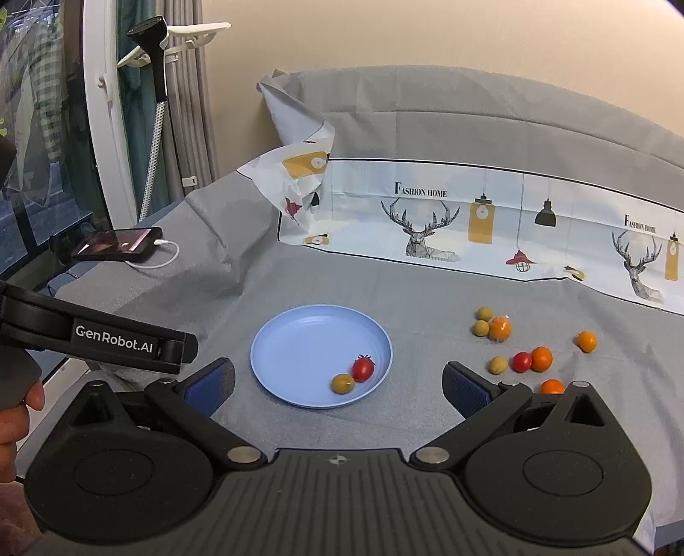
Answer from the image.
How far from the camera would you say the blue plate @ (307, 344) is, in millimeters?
468 mm
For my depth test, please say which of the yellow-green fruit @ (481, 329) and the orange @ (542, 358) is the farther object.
the yellow-green fruit
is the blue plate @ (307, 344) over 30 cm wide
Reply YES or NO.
NO
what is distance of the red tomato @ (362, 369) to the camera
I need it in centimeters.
40.5 cm
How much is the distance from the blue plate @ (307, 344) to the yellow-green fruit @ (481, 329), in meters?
0.275 m
